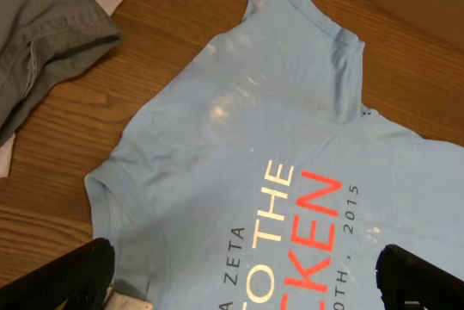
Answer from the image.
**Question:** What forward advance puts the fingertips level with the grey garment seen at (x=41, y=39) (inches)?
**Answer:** 6.2 inches

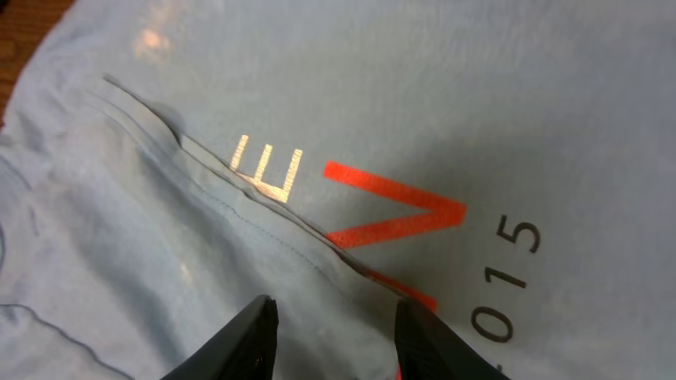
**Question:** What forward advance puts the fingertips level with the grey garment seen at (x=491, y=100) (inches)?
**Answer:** 2.2 inches

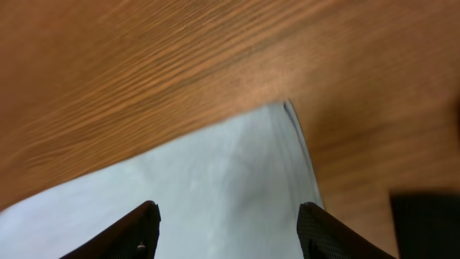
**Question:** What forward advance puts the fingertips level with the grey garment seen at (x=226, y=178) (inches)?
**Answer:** 3.1 inches

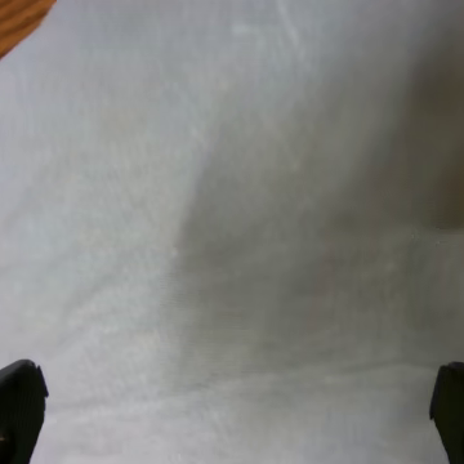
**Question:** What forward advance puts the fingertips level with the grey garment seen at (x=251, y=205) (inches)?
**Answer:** 2.4 inches

